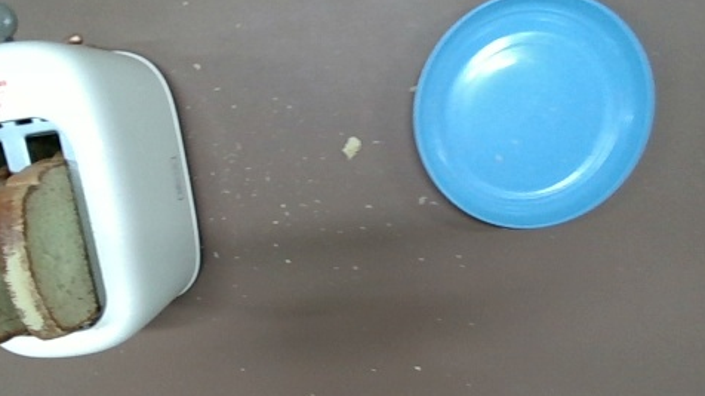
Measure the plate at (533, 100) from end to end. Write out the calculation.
Physical size ≈ 19.9 cm
Edge pixels: (446, 196), (621, 21)
Size in the image = √((621 - 446)² + (196 - 21)²) = 247 px
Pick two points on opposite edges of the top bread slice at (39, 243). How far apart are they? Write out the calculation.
Physical size ≈ 10.3 cm
Edge pixels: (23, 171), (61, 334)
Size in the image = √((61 - 23)² + (334 - 171)²) = 167 px
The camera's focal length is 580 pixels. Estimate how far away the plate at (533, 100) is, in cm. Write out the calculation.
Distance from the camera = focal length × physical size / size in the image = 580 × 19.9 / 247 = 46.7 cm
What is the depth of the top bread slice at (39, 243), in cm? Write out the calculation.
Distance from the camera = focal length × physical size / size in the image = 580 × 10.3 / 167 = 35.8 cm
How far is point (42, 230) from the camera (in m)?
0.346
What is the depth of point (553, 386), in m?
0.564
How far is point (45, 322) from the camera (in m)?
0.342
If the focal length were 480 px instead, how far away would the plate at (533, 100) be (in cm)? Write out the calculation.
Distance from the camera = focal length × physical size / size in the image = 480 × 19.9 / 247 = 38.7 cm
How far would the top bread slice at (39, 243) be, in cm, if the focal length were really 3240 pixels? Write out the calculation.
Distance from the camera = focal length × physical size / size in the image = 3240 × 10.3 / 167 = 199.8 cm
